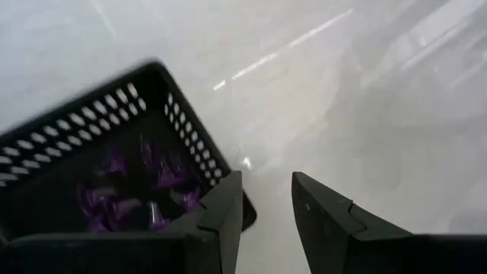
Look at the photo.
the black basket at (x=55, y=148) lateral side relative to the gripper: left
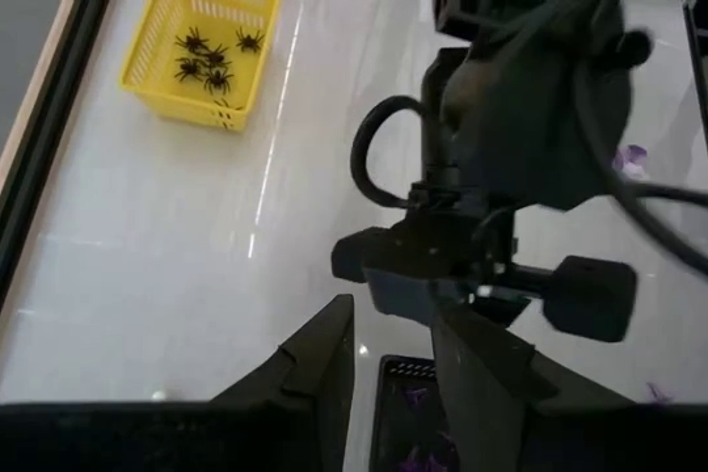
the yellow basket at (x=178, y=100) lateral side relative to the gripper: left
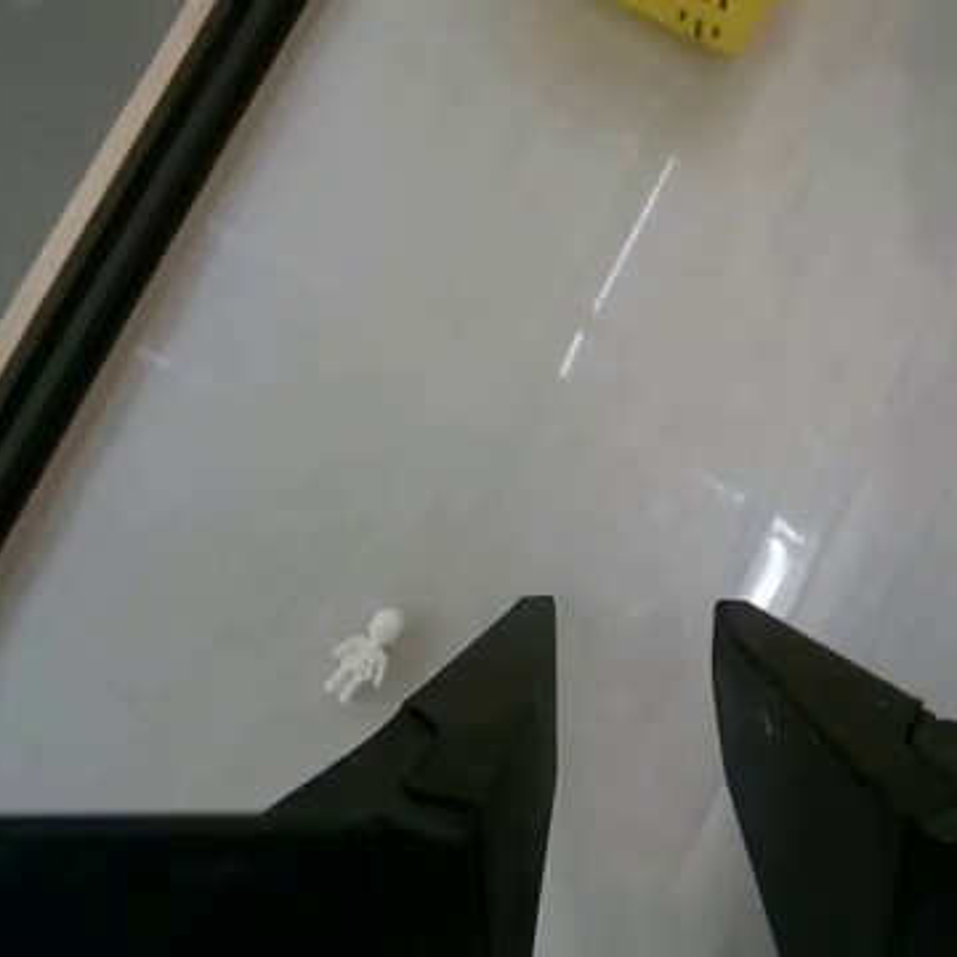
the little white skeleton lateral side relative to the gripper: left
